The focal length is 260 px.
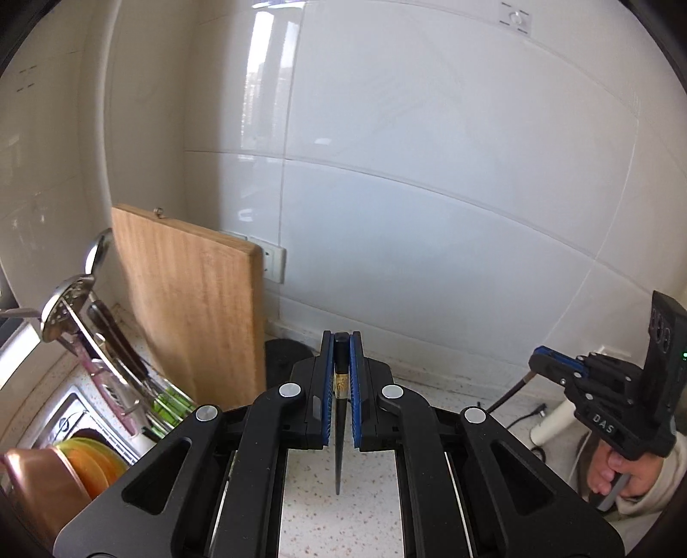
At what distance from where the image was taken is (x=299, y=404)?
0.253 feet

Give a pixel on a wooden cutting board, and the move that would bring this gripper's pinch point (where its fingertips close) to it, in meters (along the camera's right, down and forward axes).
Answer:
(189, 309), offset (-0.149, -0.004, 0.105)

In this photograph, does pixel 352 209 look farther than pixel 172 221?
Yes

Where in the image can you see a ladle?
[97, 258]

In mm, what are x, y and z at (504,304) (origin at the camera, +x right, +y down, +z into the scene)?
(314, 47, 431)

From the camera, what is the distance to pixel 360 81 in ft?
1.027

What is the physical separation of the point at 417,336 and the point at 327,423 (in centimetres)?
49.5

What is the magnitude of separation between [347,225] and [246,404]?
32.3 centimetres

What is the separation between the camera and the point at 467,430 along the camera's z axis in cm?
5.9

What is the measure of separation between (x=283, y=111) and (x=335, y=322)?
43.8cm

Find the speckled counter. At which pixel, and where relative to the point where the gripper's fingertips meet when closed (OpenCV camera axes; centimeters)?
(344, 507), offset (1.0, 36.6, 20.8)

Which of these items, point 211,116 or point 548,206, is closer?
point 548,206

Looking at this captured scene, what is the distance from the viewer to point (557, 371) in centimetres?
15.2

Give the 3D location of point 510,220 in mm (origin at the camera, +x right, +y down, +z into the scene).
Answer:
(275, -94, 354)

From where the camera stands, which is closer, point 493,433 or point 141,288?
point 493,433

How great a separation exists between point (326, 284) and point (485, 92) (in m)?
0.452

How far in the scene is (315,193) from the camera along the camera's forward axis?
437 mm

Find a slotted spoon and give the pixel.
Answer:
[65, 309]

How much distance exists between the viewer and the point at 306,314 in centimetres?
59.6

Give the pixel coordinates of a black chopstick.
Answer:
[339,412]

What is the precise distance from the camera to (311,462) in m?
0.408

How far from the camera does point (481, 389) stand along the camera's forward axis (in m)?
0.543
